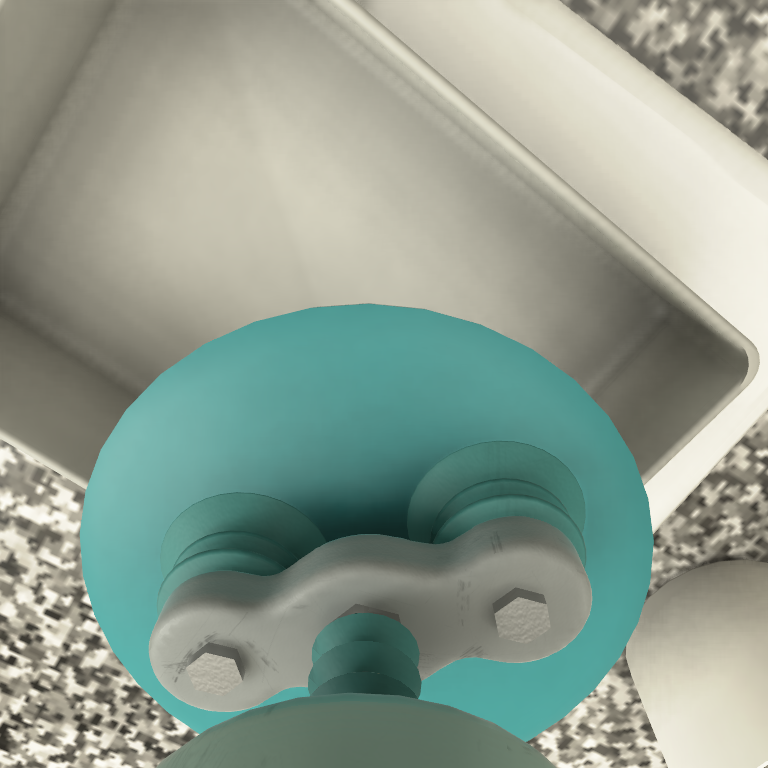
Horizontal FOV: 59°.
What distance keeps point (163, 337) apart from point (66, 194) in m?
0.049

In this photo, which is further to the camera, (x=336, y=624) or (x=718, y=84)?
(x=718, y=84)

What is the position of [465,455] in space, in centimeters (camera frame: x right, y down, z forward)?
(1.4, 1.3, 12.1)

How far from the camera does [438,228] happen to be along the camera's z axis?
0.200 meters

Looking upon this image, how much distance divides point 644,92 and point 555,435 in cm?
12.2

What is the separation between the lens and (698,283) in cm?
20.9

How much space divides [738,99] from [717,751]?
0.672ft

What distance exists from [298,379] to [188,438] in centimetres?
2.3

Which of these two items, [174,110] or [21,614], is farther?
[21,614]

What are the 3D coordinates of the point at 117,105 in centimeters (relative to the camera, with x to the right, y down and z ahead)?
(-7.3, -7.7, 18.8)

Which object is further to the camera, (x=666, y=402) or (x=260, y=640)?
(x=666, y=402)

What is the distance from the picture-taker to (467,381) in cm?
11.6

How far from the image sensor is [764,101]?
213mm

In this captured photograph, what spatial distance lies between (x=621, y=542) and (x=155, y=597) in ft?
0.295

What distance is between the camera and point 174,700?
0.470ft

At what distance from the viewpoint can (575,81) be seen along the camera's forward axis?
0.188 meters

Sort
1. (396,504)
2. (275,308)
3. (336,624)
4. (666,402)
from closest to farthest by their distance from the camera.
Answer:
(336,624) < (396,504) < (666,402) < (275,308)

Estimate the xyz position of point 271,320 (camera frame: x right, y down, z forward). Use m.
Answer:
(-0.019, -0.011, 0.115)

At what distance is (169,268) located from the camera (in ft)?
0.673

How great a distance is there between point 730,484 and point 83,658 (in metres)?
0.278

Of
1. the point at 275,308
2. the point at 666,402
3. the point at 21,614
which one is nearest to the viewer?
the point at 666,402

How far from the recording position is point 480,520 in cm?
11.0

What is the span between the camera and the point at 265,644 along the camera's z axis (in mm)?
106
